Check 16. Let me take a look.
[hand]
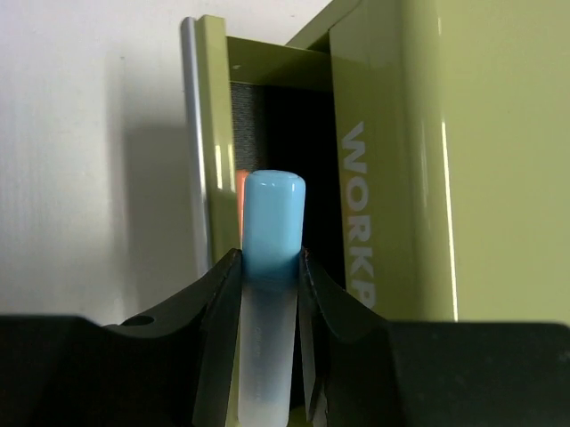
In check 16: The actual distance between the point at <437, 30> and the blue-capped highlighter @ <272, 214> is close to 4.2 inches.
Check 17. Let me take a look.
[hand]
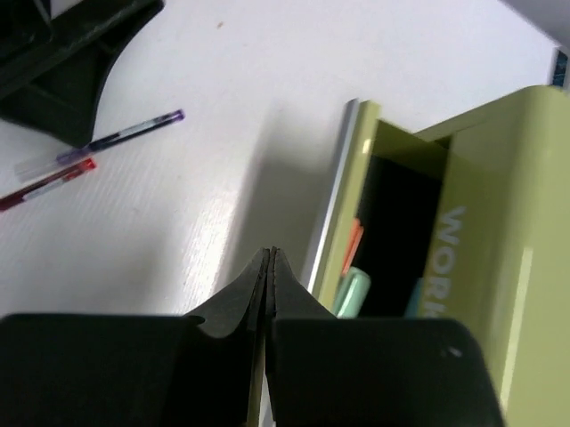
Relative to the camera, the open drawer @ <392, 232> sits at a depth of 11.6 inches.
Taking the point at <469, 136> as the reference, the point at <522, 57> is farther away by 10.4 inches.
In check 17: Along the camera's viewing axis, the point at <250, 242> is 13.4 inches out.
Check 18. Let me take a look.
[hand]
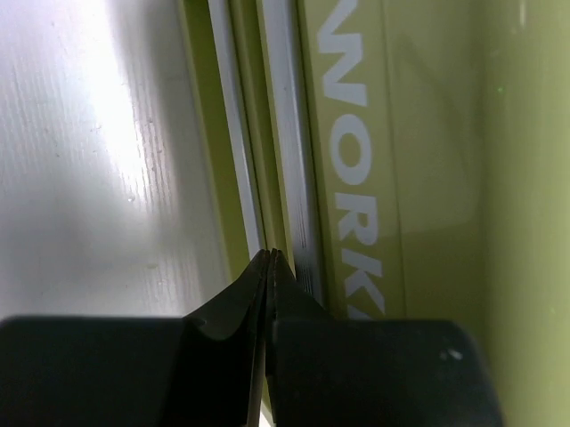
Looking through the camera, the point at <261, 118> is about 5.8 inches away.
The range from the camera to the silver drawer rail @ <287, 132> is 4.2 inches.
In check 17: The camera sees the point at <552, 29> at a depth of 21.0 inches.
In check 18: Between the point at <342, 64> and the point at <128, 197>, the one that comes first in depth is the point at <342, 64>.
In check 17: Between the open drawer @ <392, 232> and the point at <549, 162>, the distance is 5.0 inches.
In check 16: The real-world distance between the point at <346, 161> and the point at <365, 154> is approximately 0.6 inches.
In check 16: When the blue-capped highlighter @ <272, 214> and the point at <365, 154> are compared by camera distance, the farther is the point at <365, 154>.
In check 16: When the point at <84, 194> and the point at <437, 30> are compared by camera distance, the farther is the point at <84, 194>.
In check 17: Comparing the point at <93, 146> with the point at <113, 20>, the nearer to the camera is the point at <113, 20>.
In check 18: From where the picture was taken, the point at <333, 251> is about 4.1 inches away.
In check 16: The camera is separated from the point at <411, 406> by 1.2 inches.
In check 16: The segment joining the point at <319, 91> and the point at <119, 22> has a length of 6.6 inches.
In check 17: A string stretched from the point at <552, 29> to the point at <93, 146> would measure 26.2 inches.
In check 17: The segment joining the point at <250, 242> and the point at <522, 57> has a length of 18.9 inches.
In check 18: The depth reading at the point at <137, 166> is 8.4 inches.
